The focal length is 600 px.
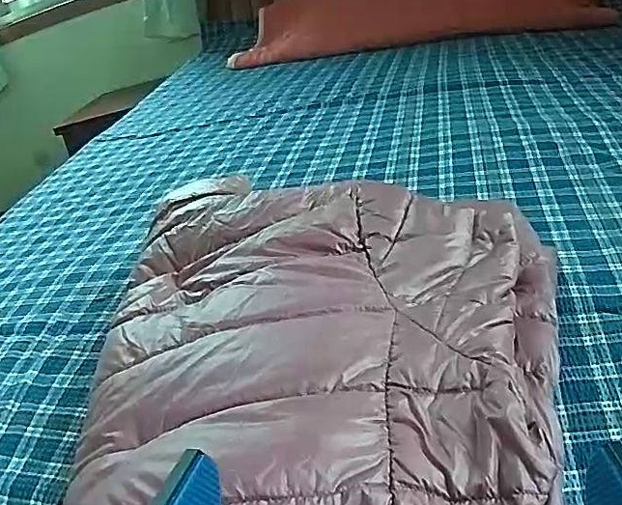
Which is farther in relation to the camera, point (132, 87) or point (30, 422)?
point (132, 87)

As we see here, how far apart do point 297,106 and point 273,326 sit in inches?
29.77

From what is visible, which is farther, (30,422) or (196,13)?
(196,13)

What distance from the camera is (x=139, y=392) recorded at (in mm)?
333

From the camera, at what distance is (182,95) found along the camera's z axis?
133.7cm

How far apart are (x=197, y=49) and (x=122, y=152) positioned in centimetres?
116.6

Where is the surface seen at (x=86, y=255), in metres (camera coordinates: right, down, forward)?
(-0.276, -0.001, 0.695)

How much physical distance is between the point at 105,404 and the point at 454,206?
0.991 ft

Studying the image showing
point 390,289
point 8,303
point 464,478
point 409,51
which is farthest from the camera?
point 409,51

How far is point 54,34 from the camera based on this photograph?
2159 millimetres

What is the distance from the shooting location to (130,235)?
2.348ft

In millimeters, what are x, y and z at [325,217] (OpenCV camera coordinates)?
(11, -27, 459)

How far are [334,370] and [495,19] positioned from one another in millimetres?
1360

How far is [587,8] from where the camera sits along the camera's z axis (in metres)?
1.40

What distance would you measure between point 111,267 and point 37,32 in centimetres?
200.7

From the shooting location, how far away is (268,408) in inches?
11.85

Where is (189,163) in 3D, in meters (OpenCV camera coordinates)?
(-0.189, -0.138, 0.906)

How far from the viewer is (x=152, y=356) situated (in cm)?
35.8

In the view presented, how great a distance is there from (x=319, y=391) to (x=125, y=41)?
2159mm

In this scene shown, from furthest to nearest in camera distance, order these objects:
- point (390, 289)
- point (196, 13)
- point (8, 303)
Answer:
point (196, 13) > point (8, 303) > point (390, 289)

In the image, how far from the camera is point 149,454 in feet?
0.94

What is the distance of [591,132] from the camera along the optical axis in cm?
73.1
